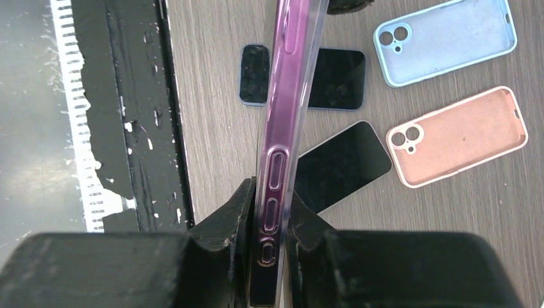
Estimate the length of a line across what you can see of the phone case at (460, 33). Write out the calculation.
Actual span ≈ 16.1 cm
Edge pixels: (379, 59), (511, 17)
Span in pixels = √((511 - 379)² + (59 - 17)²) = 139 px
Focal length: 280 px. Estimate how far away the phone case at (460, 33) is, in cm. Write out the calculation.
Depth = focal length · actual span / span in pixels = 280 · 16.1 / 139 = 32.4 cm
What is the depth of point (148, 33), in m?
0.336
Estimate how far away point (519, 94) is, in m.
0.323
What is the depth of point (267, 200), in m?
0.084
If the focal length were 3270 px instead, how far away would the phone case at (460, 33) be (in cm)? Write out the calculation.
Depth = focal length · actual span / span in pixels = 3270 · 16.1 / 139 = 378.8 cm
